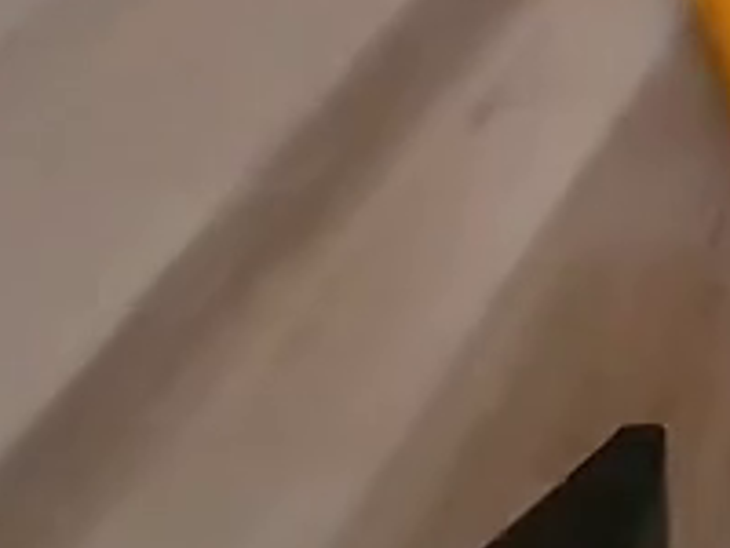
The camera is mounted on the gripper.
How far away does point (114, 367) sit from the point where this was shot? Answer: 163 mm
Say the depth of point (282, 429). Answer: 150 mm
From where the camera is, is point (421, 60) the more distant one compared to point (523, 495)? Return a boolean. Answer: True
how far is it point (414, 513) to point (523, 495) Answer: 12 mm
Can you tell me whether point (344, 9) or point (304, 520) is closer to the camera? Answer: Point (304, 520)
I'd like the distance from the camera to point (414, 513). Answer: 137 mm
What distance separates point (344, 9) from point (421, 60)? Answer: 20 mm
